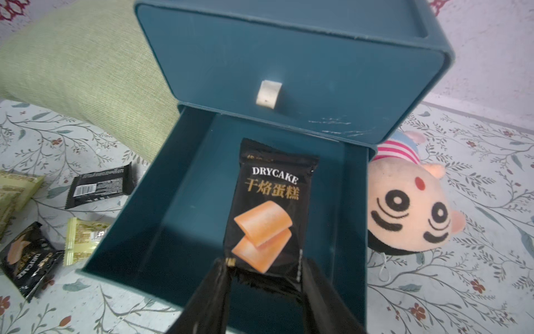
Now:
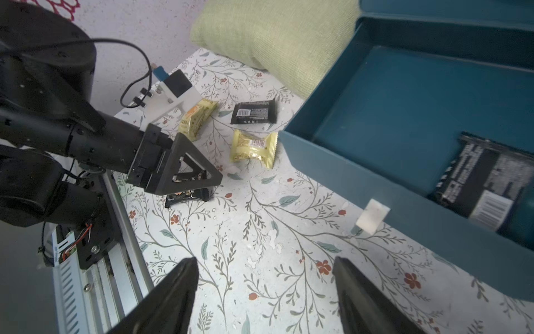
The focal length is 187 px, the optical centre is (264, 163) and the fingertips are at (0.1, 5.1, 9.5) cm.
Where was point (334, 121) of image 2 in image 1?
[184, 202]
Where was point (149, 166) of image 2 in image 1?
out of view
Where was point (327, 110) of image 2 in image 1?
[173, 192]
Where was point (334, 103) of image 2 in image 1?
[181, 181]
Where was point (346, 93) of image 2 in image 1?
[194, 166]
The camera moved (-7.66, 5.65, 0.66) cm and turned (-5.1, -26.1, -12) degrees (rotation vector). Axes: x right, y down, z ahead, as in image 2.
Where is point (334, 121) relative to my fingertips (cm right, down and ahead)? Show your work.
In image 1: (184, 202)
Lens distortion: small
Without the rotation = (184, 202) rotated by (5.1, 26.1, 12) degrees = (269, 175)
Disparity in x = 269 − 334 = -65 px
Pixels from centre = 269 − 264 = 5 px
Depth = (focal length × move right − pixels from centre × move ahead) / disparity = (187 × (-7.66) − 5 × 0.66) / (-65) = (-1432.42 − 3.3) / (-65) = -1435.72 / (-65) = 22.1 cm
Right of the camera ≈ 8.3 cm
Down from the camera ≈ -4.6 cm
Offset = (right, down, depth) − fingertips = (8.3, -4.6, 22.1) − (0.1, 5.1, 9.5) = (8.2, -9.7, 12.6) cm
If I closed now, would that point be between the fingertips? no
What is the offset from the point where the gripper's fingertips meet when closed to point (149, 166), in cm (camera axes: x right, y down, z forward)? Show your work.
In image 1: out of view, so can't triangulate
Depth by eye ≈ 21.2 cm
Right of the camera = (x − centre x) × depth / focal length = (149 − 264) × 21.2 / 187 = -13.0 cm
Down from the camera = (y − centre y) × depth / focal length = (166 − 163) × 21.2 / 187 = 0.3 cm
Offset = (right, down, depth) − fingertips = (-13.0, 0.3, 21.2) − (0.1, 5.1, 9.5) = (-13.1, -4.8, 11.7) cm
If I closed now, would that point be between the fingertips? no
